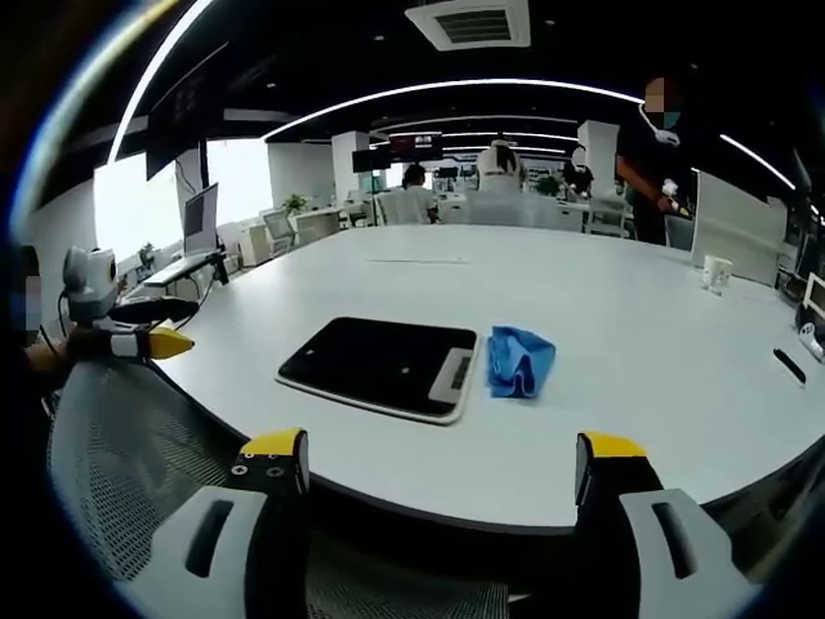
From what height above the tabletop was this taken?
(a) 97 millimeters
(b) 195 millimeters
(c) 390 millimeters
b
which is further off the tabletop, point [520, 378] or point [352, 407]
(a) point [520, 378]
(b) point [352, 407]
a
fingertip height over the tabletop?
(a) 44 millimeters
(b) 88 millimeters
b
